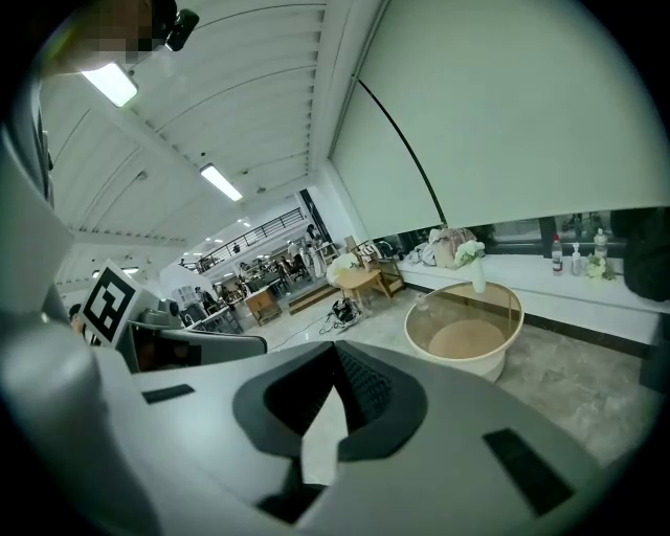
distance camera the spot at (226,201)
Around 297.3 cm.
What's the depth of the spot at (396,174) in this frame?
The camera is 155.4 cm from the spot at (396,174).
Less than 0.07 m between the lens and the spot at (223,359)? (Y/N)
N
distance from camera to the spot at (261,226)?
I'd estimate 437.9 cm.
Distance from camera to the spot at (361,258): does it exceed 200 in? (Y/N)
N
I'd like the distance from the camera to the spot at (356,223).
It's about 293.1 cm away.
